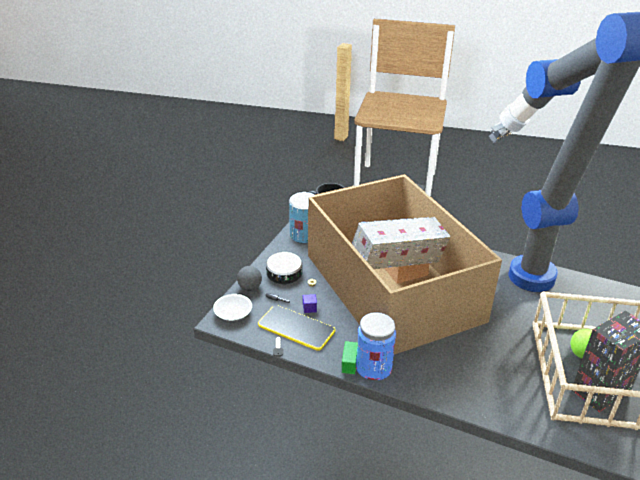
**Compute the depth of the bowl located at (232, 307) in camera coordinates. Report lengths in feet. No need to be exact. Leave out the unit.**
5

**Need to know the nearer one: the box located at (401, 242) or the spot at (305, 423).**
box located at (401, 242)

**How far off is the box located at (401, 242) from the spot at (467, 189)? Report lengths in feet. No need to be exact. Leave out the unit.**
8

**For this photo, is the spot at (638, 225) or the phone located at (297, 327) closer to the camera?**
phone located at (297, 327)

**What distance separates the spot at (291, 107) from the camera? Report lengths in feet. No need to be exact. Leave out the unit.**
15

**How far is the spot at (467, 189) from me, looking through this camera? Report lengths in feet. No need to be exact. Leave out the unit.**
12

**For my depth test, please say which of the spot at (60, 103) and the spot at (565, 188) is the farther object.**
spot at (60, 103)

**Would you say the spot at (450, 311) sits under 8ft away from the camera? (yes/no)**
Yes

